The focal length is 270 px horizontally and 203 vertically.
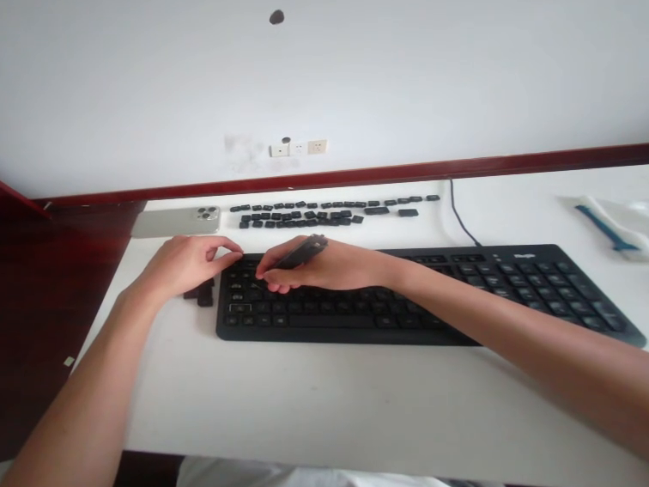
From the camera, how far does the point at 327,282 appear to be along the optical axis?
0.277 m

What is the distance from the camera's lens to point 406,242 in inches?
17.03

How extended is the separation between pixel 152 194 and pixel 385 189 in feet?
4.788

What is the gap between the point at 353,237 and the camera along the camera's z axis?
0.428 metres

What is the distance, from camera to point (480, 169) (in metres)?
1.568

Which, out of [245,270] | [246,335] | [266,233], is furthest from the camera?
[266,233]

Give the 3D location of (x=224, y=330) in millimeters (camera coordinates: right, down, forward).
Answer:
(-121, 142, 324)

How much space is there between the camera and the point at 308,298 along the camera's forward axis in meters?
0.352

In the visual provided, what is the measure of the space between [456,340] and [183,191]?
1.463 metres

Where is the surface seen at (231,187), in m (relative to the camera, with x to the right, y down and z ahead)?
(-0.513, -0.421, 1.424)

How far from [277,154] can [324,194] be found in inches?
35.72

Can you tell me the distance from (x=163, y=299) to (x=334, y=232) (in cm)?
27.3

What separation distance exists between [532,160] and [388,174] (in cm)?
57.3

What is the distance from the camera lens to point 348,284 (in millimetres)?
278

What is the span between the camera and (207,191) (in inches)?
55.66

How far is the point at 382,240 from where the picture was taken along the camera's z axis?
428 mm

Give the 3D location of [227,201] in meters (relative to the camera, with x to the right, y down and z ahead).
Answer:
(-0.173, -0.100, 0.459)

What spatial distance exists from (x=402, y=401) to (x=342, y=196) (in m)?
0.352

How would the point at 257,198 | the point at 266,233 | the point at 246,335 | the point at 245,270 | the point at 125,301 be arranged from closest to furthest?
the point at 125,301 → the point at 246,335 → the point at 245,270 → the point at 266,233 → the point at 257,198

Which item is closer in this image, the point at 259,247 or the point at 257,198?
the point at 259,247

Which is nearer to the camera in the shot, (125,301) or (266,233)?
(125,301)

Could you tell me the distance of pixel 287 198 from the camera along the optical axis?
1.557ft
